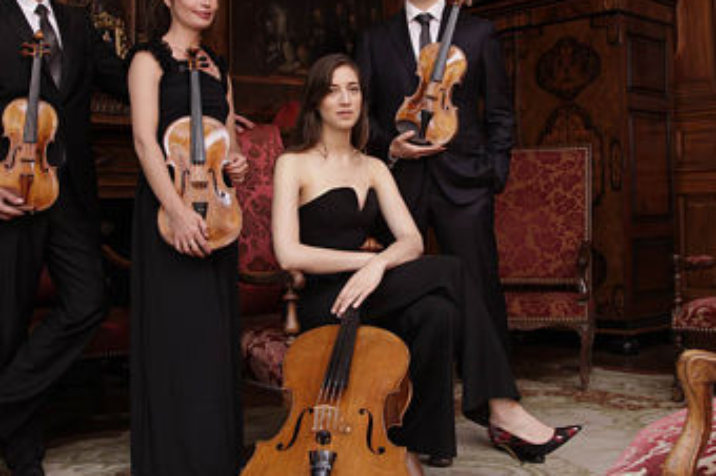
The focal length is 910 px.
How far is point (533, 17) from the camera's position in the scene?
6.02 meters

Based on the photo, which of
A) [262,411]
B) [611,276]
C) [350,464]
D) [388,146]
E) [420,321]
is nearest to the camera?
[350,464]

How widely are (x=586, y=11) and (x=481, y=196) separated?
300cm

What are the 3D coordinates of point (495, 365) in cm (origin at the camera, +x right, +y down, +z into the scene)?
(42, 39, 283)

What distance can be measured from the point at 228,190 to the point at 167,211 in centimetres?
19

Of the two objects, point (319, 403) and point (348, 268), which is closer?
point (319, 403)

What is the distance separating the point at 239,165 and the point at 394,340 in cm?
78

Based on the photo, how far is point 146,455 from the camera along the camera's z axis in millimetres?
2731

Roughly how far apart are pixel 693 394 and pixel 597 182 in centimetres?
438

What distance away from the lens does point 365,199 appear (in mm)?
2812

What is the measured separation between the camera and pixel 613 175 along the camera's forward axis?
560 cm

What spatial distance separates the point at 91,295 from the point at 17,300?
0.23 m

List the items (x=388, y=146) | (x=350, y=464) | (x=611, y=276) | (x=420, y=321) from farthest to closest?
(x=611, y=276)
(x=388, y=146)
(x=420, y=321)
(x=350, y=464)

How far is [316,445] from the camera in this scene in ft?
6.61

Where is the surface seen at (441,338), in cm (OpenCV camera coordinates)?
(24, 28, 262)

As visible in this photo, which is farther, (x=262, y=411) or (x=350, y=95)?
(x=262, y=411)

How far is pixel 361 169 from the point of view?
2829 millimetres

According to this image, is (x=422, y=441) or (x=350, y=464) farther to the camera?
(x=422, y=441)

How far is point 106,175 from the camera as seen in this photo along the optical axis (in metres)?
4.81

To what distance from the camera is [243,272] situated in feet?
10.7

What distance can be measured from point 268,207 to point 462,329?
1172 mm

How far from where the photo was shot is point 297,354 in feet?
7.43

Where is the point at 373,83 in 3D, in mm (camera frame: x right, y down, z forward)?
(57, -564, 3279)
